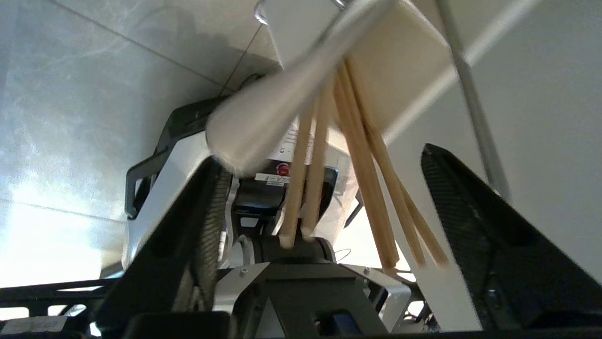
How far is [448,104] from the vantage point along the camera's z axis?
0.555 feet

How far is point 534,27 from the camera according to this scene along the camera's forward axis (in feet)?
0.46

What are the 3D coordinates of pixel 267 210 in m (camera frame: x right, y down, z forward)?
(-0.072, 0.076, 0.642)

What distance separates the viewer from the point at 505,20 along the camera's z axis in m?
0.15

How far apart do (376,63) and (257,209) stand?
49.3 cm

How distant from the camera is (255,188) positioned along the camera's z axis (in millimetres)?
602

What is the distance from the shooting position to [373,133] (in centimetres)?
18.8

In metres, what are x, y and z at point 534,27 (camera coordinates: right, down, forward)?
(0.108, -0.068, 0.140)

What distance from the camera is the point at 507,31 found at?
14.7 cm

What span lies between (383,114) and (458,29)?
0.197 feet

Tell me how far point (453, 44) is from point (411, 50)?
2.2 cm

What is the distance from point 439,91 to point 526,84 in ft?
0.13

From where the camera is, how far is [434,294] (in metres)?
0.17

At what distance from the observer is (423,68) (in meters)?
0.17

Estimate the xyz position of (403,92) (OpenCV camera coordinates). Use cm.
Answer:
(6.1, -4.9, 18.3)

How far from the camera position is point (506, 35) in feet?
0.48

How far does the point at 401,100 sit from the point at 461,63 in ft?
0.12
